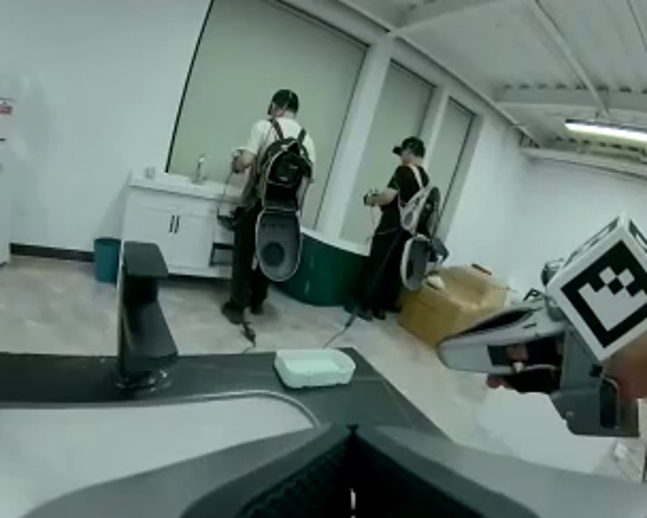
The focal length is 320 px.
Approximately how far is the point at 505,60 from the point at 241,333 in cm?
362.1

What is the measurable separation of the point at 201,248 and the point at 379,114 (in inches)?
91.25

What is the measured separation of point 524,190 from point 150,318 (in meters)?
5.411

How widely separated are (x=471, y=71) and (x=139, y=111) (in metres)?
3.435

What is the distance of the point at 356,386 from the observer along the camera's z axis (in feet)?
1.674

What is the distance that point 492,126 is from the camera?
12.764 feet

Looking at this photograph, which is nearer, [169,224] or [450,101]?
[169,224]

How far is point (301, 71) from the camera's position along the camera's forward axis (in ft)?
9.156

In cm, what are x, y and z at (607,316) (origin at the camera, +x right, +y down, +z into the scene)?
(18.1, 3.6, 15.9)

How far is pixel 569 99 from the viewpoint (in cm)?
266.0

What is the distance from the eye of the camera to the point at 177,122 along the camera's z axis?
2.479 meters

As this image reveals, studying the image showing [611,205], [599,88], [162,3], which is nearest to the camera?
[162,3]

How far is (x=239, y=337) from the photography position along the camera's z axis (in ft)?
6.514

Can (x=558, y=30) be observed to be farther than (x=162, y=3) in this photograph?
No

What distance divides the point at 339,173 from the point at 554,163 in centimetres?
344.8

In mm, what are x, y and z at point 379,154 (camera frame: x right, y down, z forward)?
(614, -1160, 3425)

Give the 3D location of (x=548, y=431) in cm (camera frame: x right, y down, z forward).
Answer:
(115.6, 89.4, 130.9)

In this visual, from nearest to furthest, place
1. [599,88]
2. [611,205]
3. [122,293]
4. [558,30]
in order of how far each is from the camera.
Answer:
[122,293] → [558,30] → [599,88] → [611,205]

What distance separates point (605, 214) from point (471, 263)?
2019mm

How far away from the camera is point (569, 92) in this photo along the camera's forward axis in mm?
2654

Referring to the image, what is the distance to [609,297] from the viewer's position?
15.8 centimetres

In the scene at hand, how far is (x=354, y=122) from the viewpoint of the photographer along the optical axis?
9.980 feet

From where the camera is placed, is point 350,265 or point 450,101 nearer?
point 350,265
